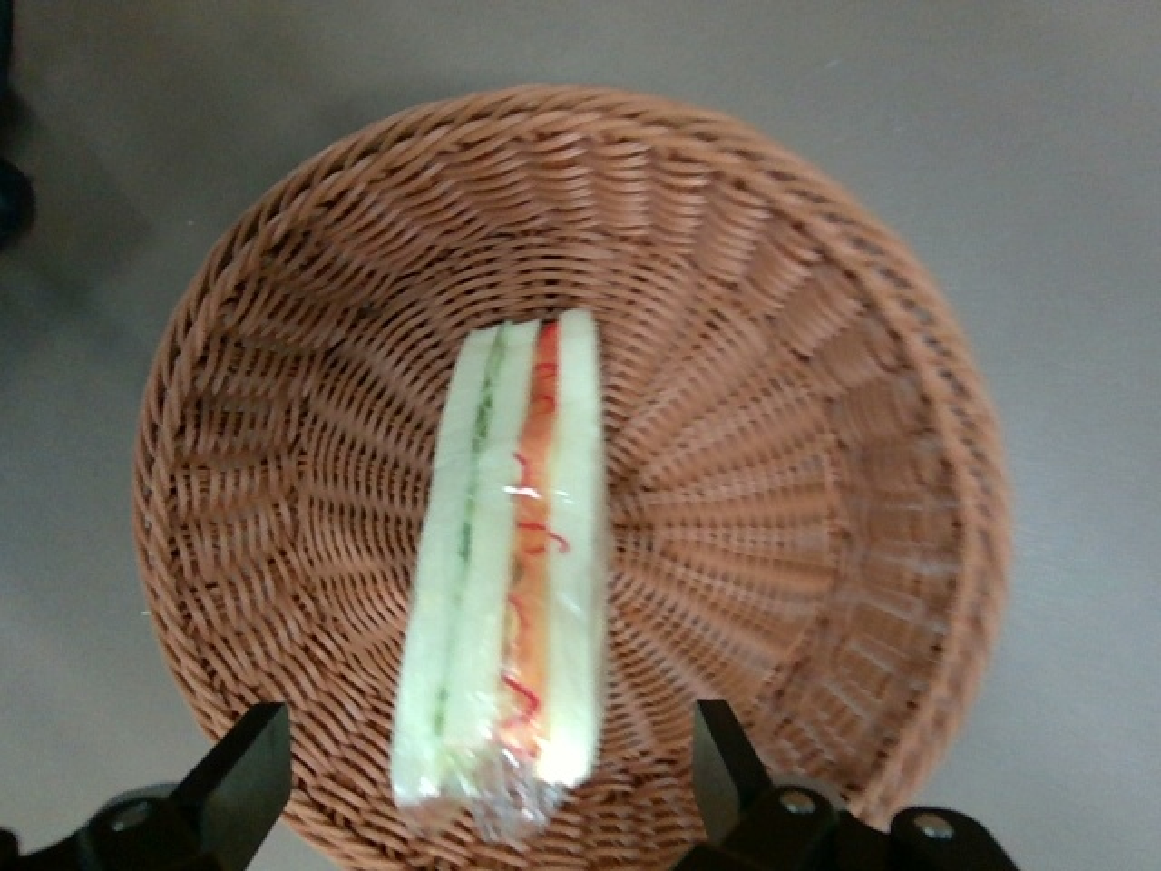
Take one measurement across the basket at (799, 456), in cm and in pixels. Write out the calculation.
Physical size ~ 28.9 cm
Edges: (135, 479), (1004, 479)
Apparent size = 1004 - 135 = 869 px
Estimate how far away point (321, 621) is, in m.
0.297
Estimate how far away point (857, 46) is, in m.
0.248
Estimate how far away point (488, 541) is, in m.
0.189
